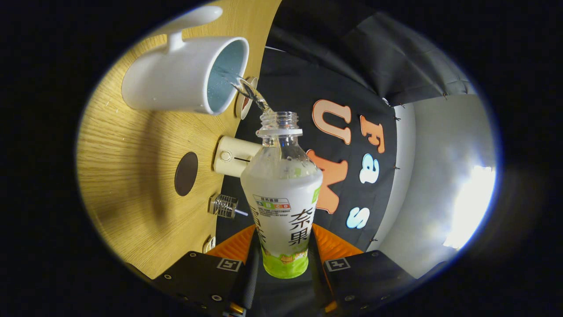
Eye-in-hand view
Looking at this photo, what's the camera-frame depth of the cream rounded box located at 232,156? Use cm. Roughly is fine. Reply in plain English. Seen from the camera, the cream rounded box located at 232,156 lies at a depth of 40cm.
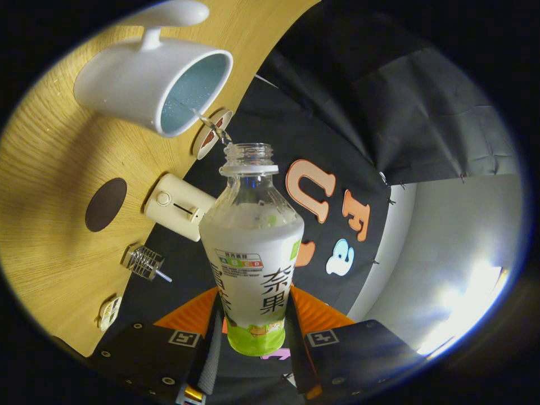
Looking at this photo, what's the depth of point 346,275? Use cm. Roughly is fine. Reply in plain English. Seen from the camera, point 346,275 lies at a depth of 99cm.
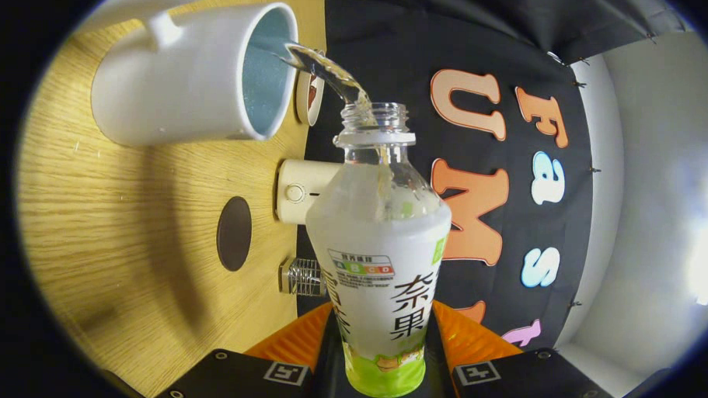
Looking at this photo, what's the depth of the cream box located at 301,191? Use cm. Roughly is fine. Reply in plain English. Seen from the camera, the cream box located at 301,191 lies at a depth of 42cm.
